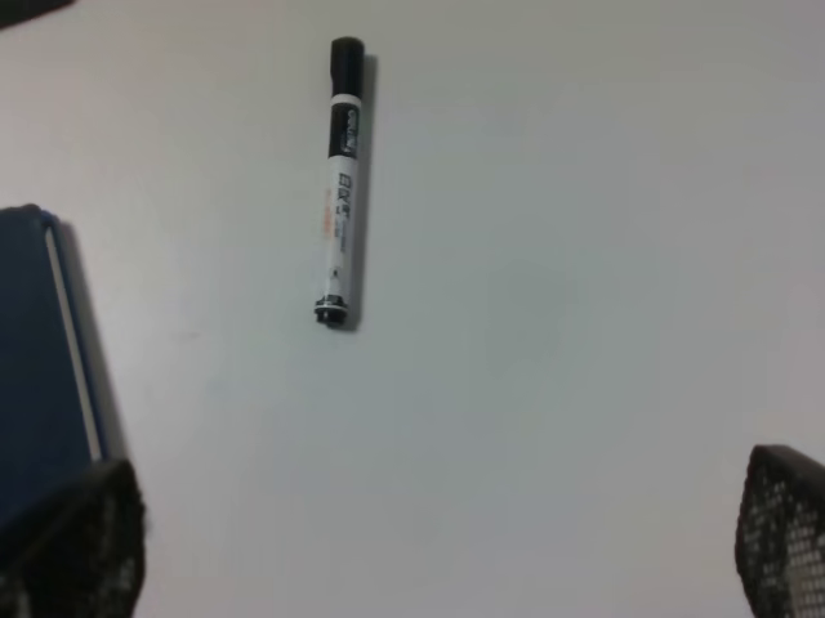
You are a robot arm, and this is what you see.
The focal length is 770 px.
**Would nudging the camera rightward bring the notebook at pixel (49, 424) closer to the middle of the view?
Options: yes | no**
no

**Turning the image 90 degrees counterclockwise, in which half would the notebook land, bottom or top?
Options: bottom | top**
bottom

